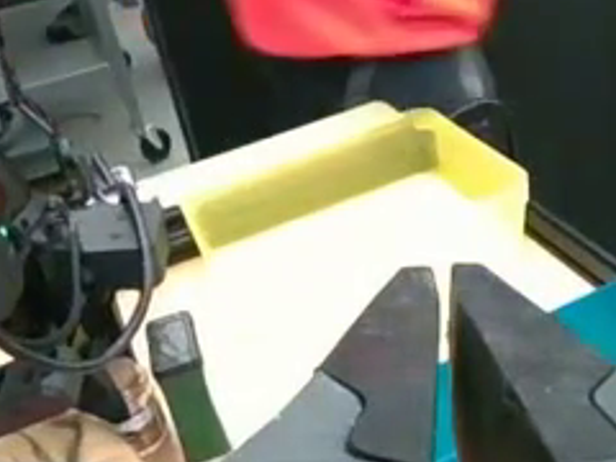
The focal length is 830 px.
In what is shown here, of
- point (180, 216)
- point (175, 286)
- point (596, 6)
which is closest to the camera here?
point (175, 286)

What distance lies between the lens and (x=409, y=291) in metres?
0.10

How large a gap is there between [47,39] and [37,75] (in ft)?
1.37

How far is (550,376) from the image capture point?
0.240 ft

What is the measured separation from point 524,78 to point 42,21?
9.944 ft

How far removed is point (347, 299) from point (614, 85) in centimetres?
113.0

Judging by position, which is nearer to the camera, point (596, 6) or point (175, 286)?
point (175, 286)

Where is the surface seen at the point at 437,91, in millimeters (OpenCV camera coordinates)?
(151, -162, 945)

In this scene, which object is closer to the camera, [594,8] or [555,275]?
[555,275]

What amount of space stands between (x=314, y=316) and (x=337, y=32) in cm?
39.6

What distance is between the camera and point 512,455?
7.3 cm

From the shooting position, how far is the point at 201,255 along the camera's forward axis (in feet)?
2.50

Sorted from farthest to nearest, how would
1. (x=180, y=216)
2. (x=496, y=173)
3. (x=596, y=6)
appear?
(x=596, y=6) > (x=180, y=216) > (x=496, y=173)

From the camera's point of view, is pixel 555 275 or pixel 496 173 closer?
pixel 555 275

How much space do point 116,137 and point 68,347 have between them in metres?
2.74

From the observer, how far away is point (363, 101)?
39.16 inches

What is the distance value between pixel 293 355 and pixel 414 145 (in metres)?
0.28

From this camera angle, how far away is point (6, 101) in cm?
43.8

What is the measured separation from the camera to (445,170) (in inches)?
30.89

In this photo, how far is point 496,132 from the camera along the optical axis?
83.6 cm

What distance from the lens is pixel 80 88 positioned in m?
3.54

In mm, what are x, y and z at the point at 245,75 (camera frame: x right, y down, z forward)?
(-118, -297, 1574)

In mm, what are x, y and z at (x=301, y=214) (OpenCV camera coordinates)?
(-5, -17, 786)
